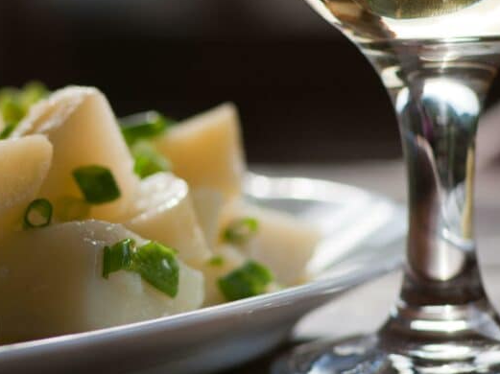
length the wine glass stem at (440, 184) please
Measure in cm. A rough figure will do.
The object referred to as the wine glass stem at (440, 184) is roughly 6 cm long.
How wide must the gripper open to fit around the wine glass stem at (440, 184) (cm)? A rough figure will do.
A grasp on the wine glass stem at (440, 184) requires a jaw opening of about 1 cm.
